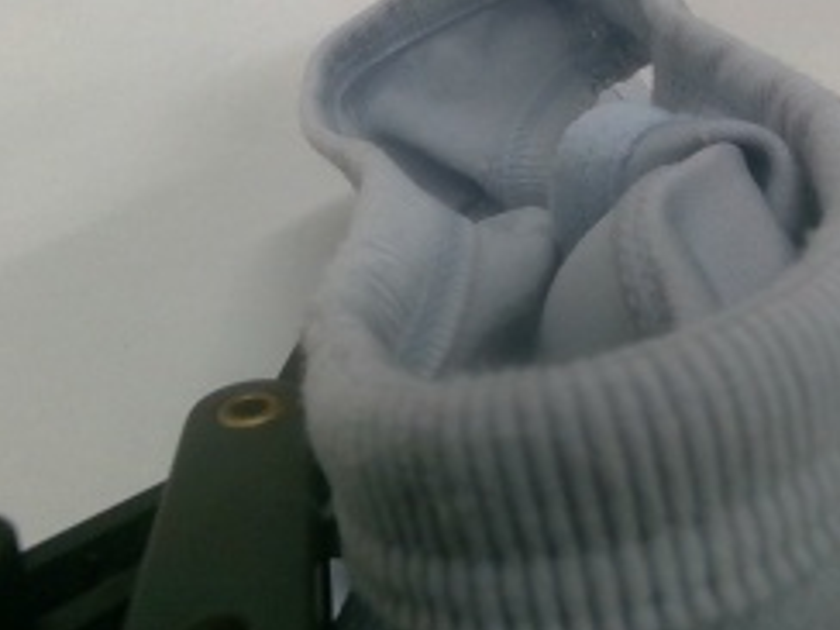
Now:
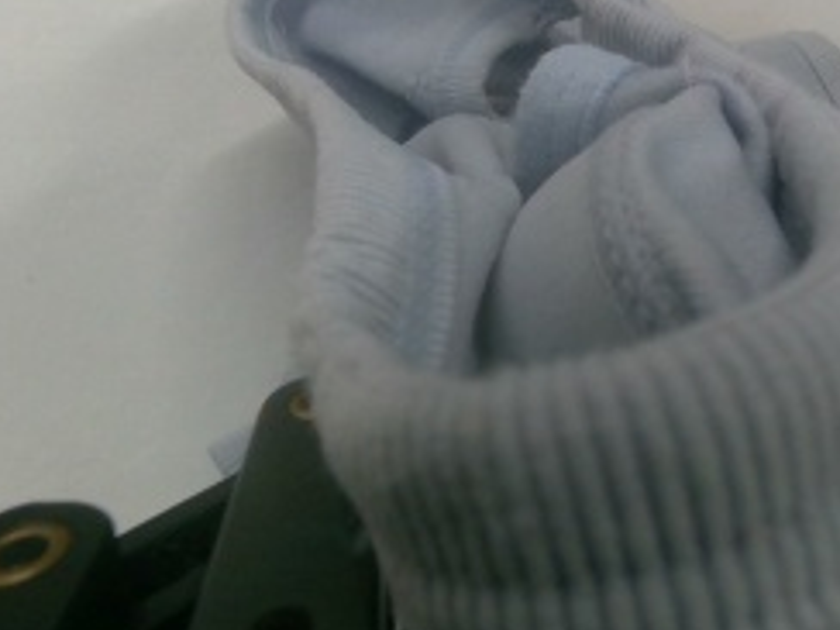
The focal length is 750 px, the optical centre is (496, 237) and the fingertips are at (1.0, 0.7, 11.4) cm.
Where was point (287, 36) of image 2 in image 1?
[356, 119]
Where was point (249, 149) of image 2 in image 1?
[315, 220]
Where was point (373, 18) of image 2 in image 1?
[439, 102]
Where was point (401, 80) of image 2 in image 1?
[473, 166]
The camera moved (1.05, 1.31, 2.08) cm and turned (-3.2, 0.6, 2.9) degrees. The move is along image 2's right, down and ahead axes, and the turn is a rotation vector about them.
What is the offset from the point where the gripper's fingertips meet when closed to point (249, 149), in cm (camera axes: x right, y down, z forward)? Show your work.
In image 1: (315, 220)
Lens distortion: small
Without the rotation = (315, 220) rotated by (3.2, -0.6, -2.9) degrees = (305, 187)
Disparity in x = 305 - 249 = 56 px
Pixels from centre = 305 - 496 = -191 px
Depth = (focal length * move right - pixels from centre * move ahead) / disparity = (750 * 1.05 - (-191) * 2.08) / 56 = (787.5 - (-397.28)) / 56 = 1184.78 / 56 = 21.2 cm
Right of the camera = (x - centre x) * depth / focal length = (249 - 496) * 21.2 / 750 = -7.0 cm
Down from the camera = (y - centre y) * depth / focal length = (149 - 237) * 21.2 / 750 = -2.5 cm
From the fingertips = (right, down, depth) - fingertips = (-7.0, -2.5, 21.2) - (1.0, 0.7, 11.4) = (-8.0, -3.2, 9.8) cm
If I closed now, would that point be between the fingertips? no
